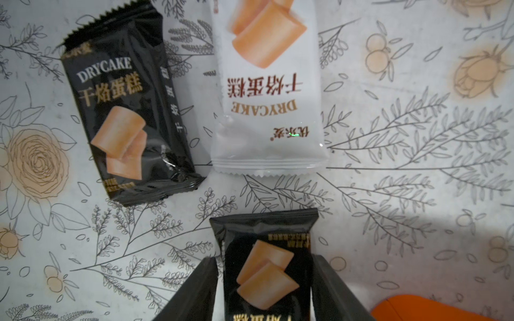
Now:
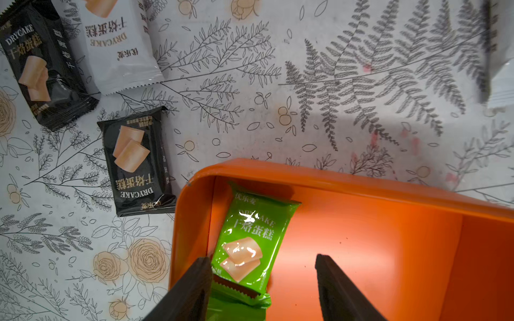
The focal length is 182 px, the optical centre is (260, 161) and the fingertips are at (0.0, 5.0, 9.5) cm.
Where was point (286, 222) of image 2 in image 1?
out of view
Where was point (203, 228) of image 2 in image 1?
out of view
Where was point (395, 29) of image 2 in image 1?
out of view
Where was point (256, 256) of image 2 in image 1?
out of view
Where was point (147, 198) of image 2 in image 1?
out of view
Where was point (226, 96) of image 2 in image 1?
[414, 206]
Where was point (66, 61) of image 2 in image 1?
[175, 122]
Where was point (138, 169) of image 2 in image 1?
[274, 306]
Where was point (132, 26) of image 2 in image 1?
[312, 94]
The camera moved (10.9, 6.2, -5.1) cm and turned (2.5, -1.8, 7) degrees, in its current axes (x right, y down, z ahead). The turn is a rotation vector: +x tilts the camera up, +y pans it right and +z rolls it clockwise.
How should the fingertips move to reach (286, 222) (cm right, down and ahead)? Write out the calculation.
Same point in image 1: out of view, so can't triangulate
Depth by eye ≈ 12.8 cm
Right of the camera ≈ 1.9 cm
Down from the camera ≈ 4.0 cm
Offset = (right, down, depth) - fingertips = (1.9, 4.0, 12.8) - (0.0, 5.0, 9.5) = (1.9, -1.0, 3.3) cm
Between the fingers? no
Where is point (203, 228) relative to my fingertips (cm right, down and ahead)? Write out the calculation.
Same point in image 1: out of view, so can't triangulate
Depth by eye ≈ 13.2 cm
Right of the camera ≈ -4.1 cm
Down from the camera ≈ 4.6 cm
Offset = (right, down, depth) - fingertips = (-4.1, 4.6, 13.2) - (0.0, 5.0, 9.5) = (-4.1, -0.4, 3.7) cm
Between the fingers? no
